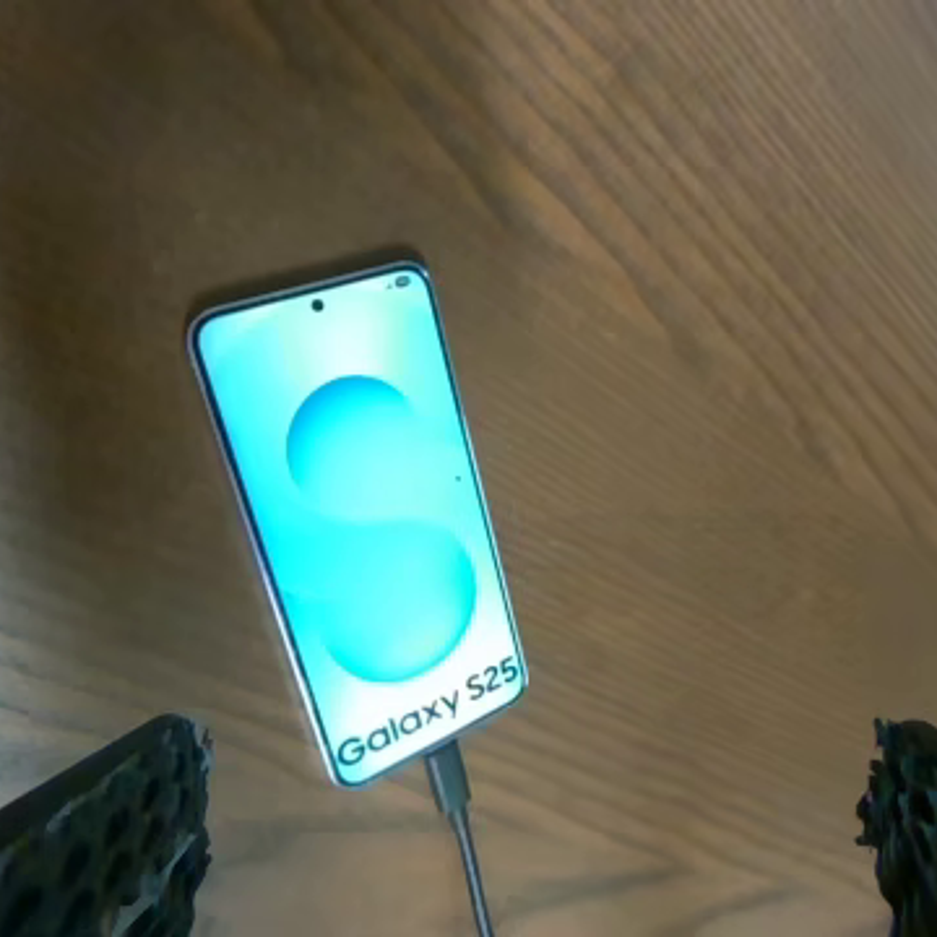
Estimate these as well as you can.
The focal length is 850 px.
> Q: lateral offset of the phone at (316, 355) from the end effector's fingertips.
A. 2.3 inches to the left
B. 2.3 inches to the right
A
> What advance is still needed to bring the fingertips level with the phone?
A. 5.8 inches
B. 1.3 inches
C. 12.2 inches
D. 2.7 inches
A
